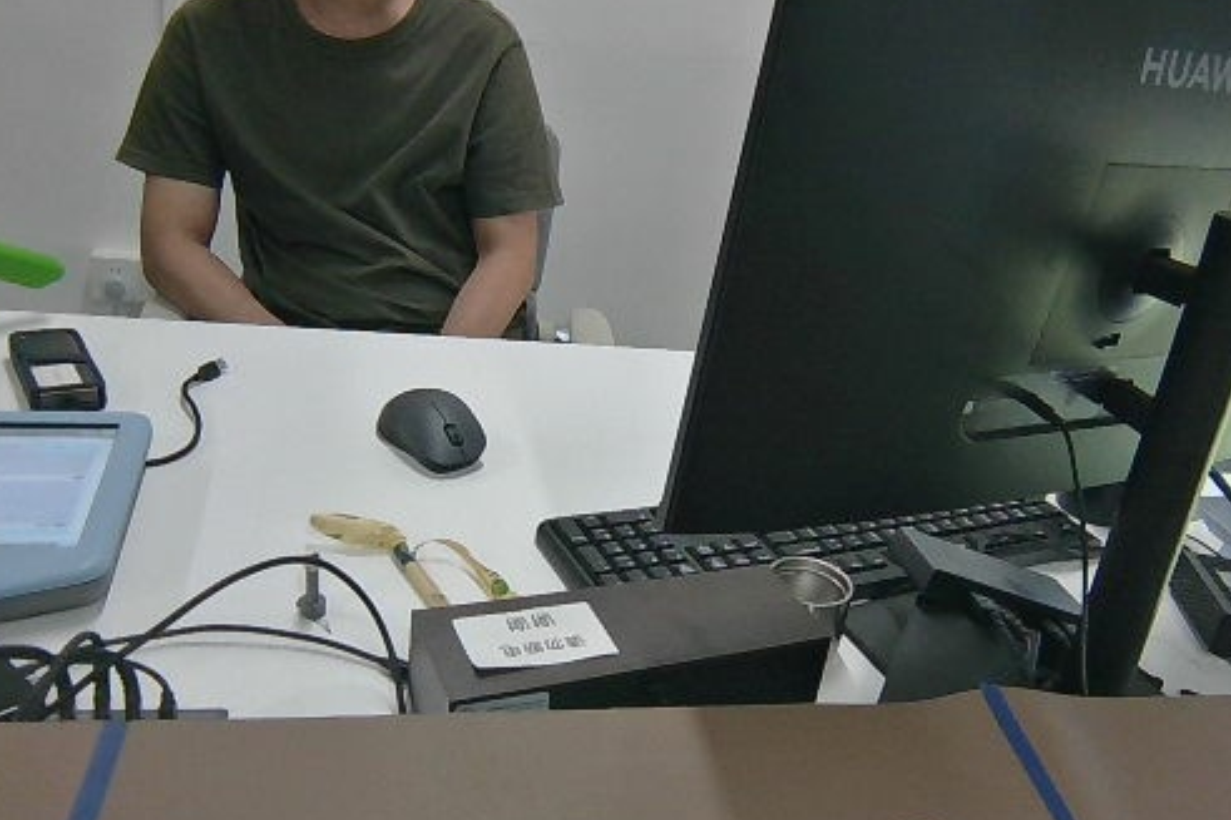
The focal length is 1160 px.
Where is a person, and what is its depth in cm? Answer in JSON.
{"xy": [349, 99], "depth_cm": 138.7}
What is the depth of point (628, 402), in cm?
107.8
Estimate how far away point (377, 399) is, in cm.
100.3
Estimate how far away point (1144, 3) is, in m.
0.567
